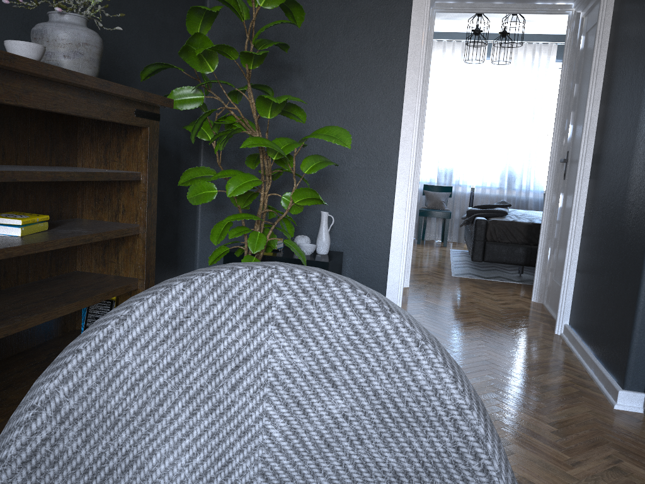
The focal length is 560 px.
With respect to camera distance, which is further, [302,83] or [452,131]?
[452,131]

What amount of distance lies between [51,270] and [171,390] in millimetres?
2110

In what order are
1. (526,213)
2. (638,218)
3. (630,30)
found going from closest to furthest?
(638,218) < (630,30) < (526,213)

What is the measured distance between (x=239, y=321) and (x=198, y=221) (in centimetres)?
343

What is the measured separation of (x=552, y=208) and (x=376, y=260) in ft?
5.13

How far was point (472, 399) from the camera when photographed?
54cm

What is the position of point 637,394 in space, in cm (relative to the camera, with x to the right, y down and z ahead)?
(133, 61, 236)

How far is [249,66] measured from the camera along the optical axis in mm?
2601

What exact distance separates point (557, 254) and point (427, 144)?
410 cm

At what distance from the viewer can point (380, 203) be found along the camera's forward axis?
11.9ft

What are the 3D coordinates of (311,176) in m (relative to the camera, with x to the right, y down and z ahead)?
(-0.07, -0.50, 3.71)

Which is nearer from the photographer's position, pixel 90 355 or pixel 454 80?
pixel 90 355

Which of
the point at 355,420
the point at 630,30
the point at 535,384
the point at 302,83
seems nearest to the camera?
the point at 355,420

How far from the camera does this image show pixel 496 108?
7.68 meters

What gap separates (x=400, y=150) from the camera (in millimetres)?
3533

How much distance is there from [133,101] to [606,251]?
2.36 meters

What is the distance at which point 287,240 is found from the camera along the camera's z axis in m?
2.66

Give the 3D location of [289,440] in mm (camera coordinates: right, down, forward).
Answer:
(-35, 202, 594)

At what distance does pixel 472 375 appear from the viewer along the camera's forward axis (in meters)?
2.66

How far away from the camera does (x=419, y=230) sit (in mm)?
7513

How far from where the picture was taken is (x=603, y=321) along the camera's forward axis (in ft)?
9.06

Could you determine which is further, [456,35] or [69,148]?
[456,35]

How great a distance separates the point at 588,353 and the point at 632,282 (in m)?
0.61
